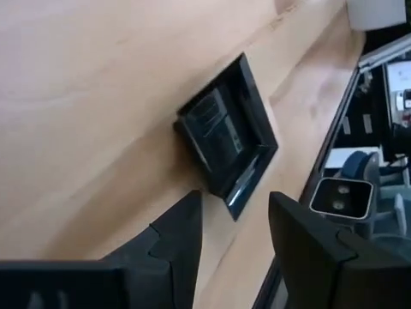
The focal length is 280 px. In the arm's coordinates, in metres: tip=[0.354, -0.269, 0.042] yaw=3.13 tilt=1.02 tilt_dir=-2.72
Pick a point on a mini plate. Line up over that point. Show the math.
Mini plate: at (226, 136)
Going straight down, the gripper lands at: (177, 199)
Offset right in the image ≈ 0.029 m
Offset up in the image ≈ 0.030 m
Image right, in the arm's axes = (cos(yaw), sin(yaw)) = (cos(3.13), sin(3.13)) = (-1.000, 0.012)
Image up, in the arm's axes = (-sin(yaw), cos(yaw)) = (-0.012, -1.000)
Move = offset right * image right + offset up * image up = 0.029 * (-1.000, 0.012) + 0.030 * (-0.012, -1.000) = (-0.029, -0.030) m
Target = tip + move = (0.354, -0.269) + (-0.029, -0.030) = (0.325, -0.299) m
Distance to move = sqrt((-0.029)^2 + (-0.030)^2) = 0.042 m
Lined up before the move (within 0.02 m)? 0.042 >= 0.02, so no
